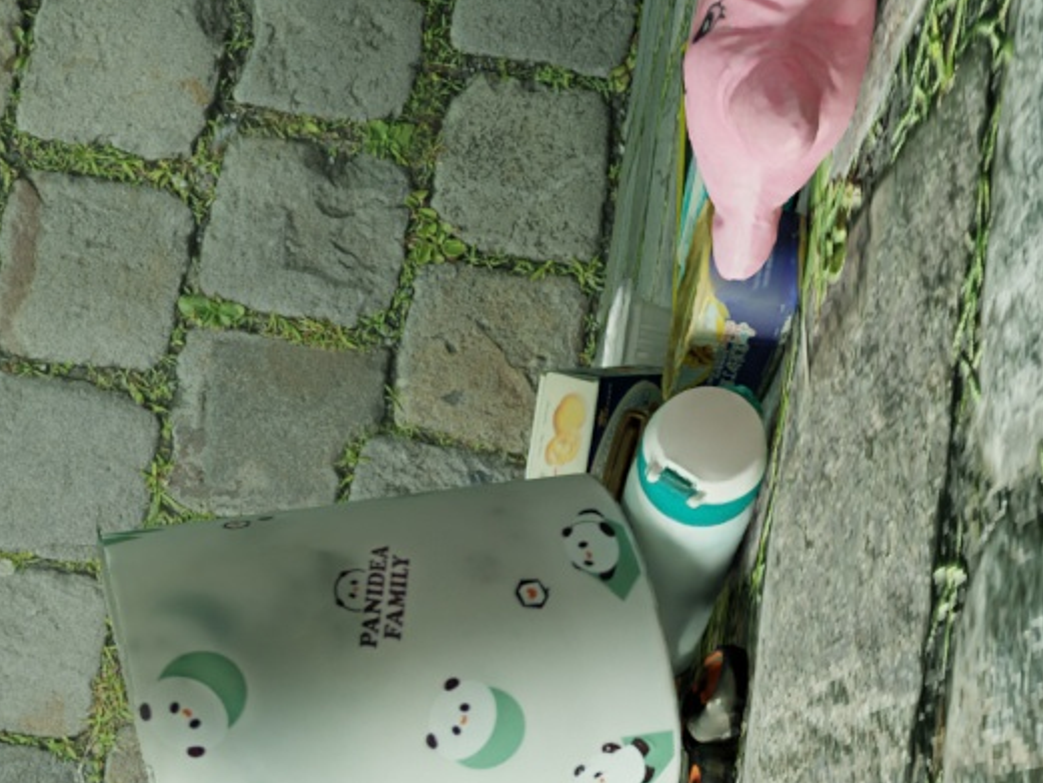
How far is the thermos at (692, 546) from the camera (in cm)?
95.7
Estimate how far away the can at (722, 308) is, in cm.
92.0
